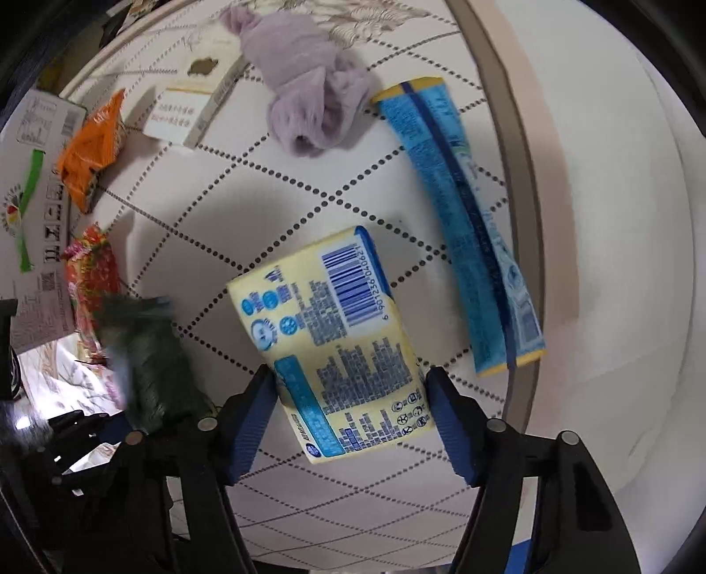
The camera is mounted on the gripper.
Is this statement true or false: the long blue packet at (468, 230) is not to the right of the yellow tissue pack at (336, 340)?
false
If this photo were flipped vertically, top to bottom, would the yellow tissue pack at (336, 340) be on the left or right side of the long blue packet at (468, 230)?
left
For the small white box at (181, 115) to come late in a sideways sweep across the picture, which side should the sweep start on, right or left?
right
